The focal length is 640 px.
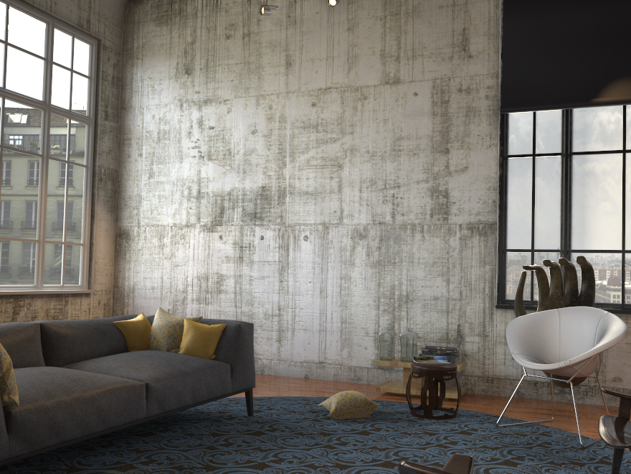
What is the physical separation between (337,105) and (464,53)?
159 cm

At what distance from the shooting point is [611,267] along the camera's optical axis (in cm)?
653

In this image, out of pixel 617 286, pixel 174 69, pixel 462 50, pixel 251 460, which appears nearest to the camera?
pixel 251 460

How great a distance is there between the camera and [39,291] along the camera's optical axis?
24.8ft

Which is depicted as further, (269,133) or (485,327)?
(269,133)

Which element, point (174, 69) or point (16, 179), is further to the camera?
point (174, 69)

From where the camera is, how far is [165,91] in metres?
8.73

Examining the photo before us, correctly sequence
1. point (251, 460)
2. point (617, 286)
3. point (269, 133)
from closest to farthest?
point (251, 460), point (617, 286), point (269, 133)

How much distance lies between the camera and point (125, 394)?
404 cm

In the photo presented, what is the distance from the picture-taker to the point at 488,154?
6.99m

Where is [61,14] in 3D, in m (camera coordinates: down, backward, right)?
(-2.76, -8.03, -3.16)

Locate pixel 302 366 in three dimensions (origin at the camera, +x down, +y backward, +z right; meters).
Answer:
(1.57, -7.68, -0.15)

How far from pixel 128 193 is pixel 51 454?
202 inches

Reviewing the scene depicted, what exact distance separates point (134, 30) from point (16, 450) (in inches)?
277

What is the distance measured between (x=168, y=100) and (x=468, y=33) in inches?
159

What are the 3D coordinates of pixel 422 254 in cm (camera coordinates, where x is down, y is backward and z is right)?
(20, -720, 122)

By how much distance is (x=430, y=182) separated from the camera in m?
7.22

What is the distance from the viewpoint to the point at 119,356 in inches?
187

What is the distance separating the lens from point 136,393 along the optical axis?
412cm

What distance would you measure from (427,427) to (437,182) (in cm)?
298

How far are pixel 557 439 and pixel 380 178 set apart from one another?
3.58m

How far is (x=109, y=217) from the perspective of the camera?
347 inches

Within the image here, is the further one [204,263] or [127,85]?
[127,85]
